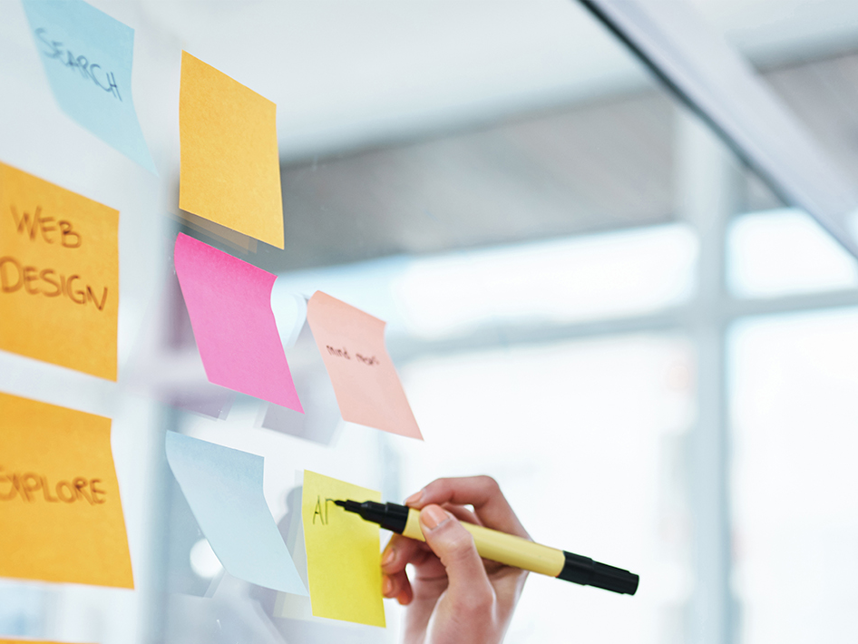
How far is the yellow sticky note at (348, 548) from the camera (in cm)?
50.5
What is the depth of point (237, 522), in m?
0.44
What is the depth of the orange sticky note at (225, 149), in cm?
44.9
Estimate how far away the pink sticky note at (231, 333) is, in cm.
44.9
